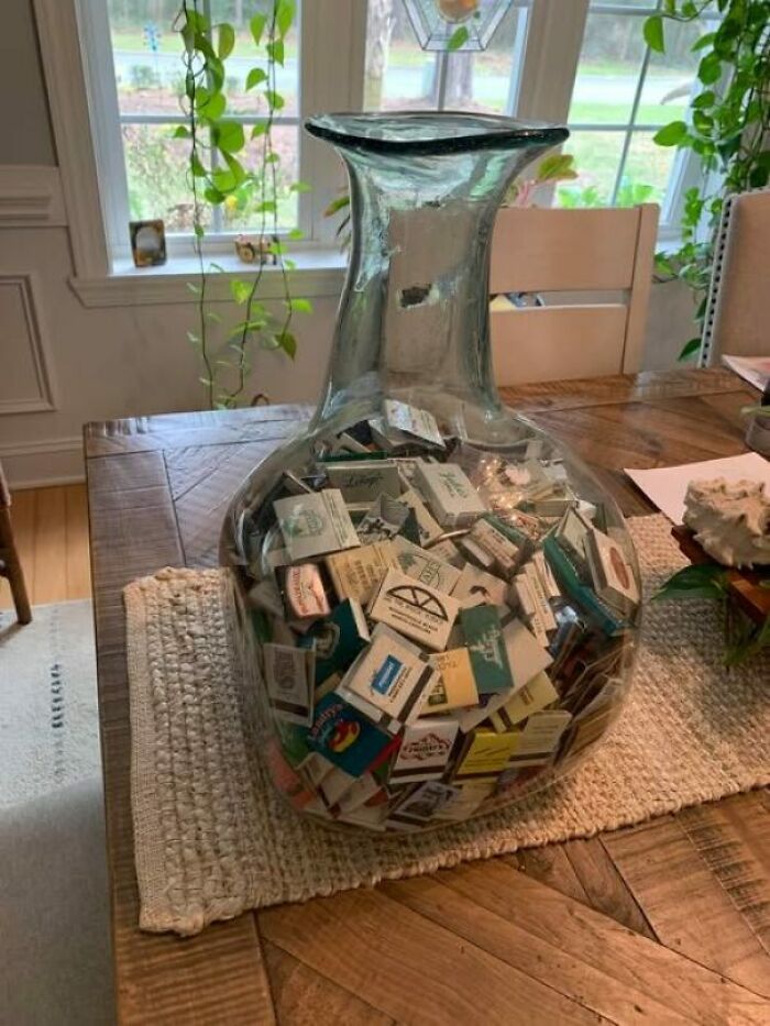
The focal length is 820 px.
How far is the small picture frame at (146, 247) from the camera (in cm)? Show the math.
Edges: (148, 220), (148, 268)
Actual span ≈ 11.4 cm
Span in the image = 268 − 220 = 48 px
Depth = focal length × actual span / span in the image = 820 × 11.4 / 48 = 194.8 cm
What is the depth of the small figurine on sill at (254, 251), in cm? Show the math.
Edges: (235, 251), (279, 251)
Actual span ≈ 10.9 cm
Span in the image = 279 − 235 = 44 px
Depth = focal length × actual span / span in the image = 820 × 10.9 / 44 = 203.1 cm
